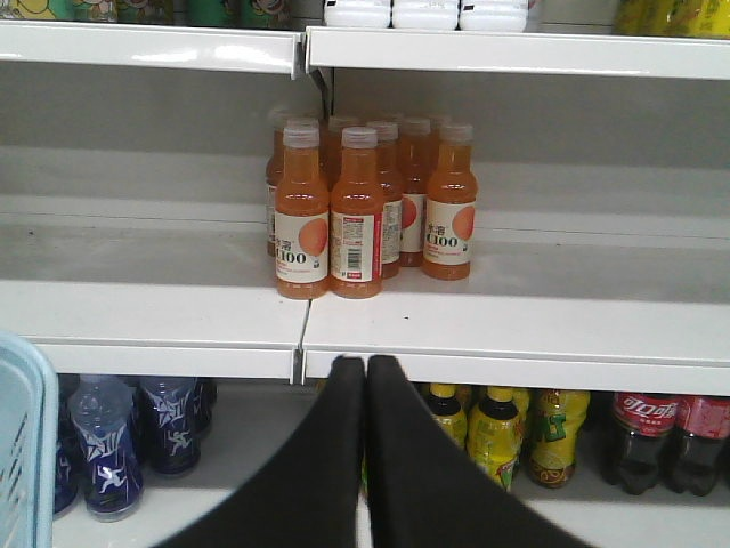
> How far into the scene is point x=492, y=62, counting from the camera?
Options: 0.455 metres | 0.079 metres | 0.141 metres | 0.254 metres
0.455 metres
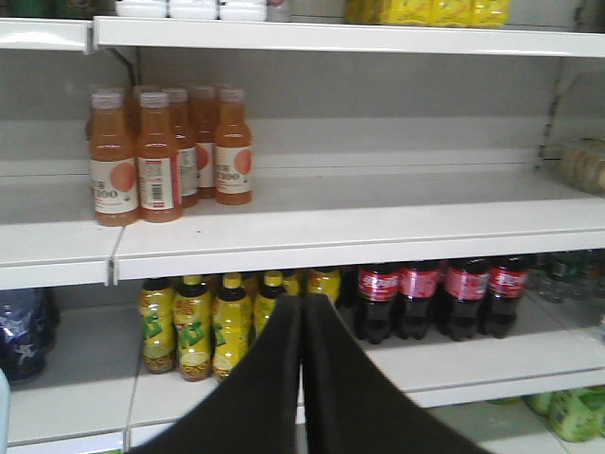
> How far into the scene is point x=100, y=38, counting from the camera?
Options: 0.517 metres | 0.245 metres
0.517 metres
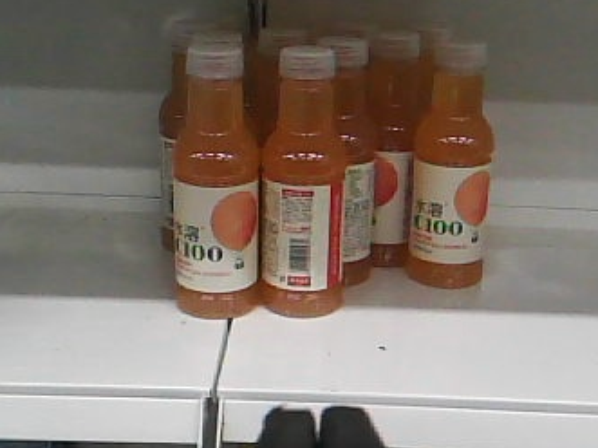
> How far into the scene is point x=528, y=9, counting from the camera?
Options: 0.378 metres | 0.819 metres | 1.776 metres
0.819 metres
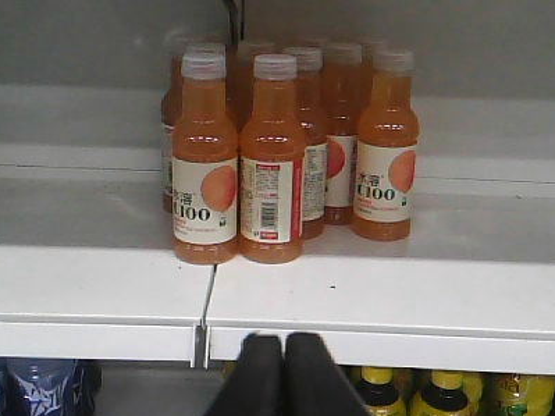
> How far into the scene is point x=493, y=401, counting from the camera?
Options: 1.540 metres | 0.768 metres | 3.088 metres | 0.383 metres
0.768 metres
